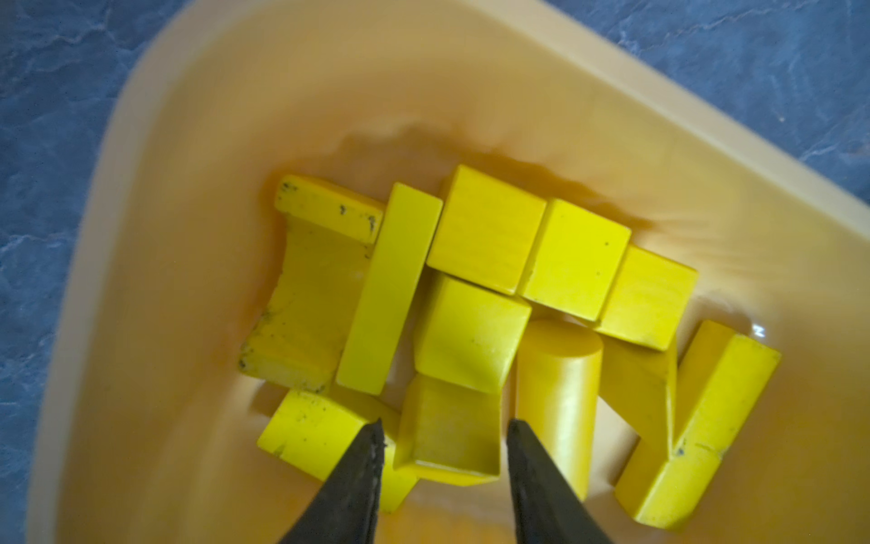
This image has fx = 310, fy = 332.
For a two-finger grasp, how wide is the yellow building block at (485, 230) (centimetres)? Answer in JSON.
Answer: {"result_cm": 2.9}
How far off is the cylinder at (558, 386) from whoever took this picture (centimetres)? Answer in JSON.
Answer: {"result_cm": 10.4}
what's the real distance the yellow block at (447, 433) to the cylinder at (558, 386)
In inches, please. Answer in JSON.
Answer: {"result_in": 1.6}
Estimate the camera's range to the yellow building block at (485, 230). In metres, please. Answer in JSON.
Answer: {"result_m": 0.091}
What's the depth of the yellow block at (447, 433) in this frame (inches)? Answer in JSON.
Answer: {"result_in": 3.8}
